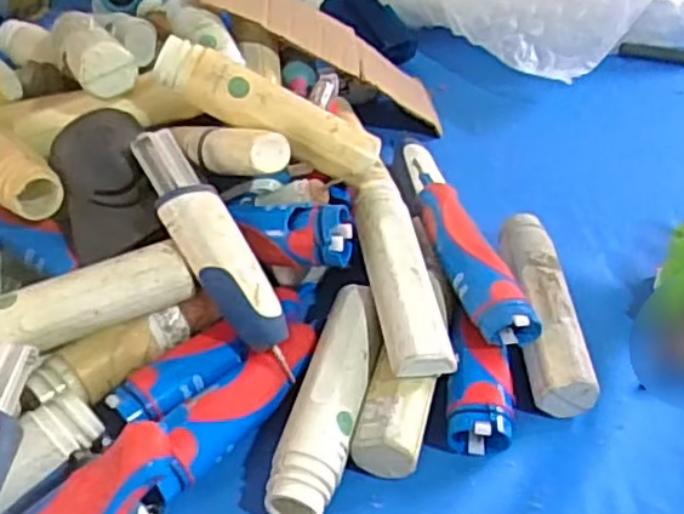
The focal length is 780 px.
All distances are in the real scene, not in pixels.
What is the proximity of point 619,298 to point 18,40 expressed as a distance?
1.578ft

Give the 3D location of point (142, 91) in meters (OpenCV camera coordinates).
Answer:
(-0.123, -0.102, 0.482)

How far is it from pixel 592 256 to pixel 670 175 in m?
0.133

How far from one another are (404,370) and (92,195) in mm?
200

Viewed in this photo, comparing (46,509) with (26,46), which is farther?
(26,46)

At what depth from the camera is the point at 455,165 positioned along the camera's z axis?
1.989 ft

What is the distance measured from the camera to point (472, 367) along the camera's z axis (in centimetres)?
42.8

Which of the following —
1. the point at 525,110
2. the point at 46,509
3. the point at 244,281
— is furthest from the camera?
the point at 525,110

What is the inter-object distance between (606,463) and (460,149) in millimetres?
291

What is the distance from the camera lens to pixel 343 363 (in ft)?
1.363

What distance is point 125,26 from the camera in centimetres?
56.2

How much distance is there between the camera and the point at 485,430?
0.400 m

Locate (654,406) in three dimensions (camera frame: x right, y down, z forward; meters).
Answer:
(0.174, 0.083, 0.434)

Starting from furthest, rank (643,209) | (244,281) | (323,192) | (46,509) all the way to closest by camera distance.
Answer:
(643,209), (323,192), (244,281), (46,509)

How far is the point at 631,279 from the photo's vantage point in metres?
0.509

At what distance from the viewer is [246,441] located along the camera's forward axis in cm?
40.7

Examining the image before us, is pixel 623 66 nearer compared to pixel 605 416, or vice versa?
pixel 605 416

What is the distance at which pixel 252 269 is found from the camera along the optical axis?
0.422 meters

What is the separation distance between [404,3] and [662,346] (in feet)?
1.295

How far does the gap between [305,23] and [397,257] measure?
22.8cm

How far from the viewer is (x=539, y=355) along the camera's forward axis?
0.430m

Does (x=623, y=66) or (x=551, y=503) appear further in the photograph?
(x=623, y=66)

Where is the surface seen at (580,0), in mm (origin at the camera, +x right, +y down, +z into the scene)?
(206, -221, 680)
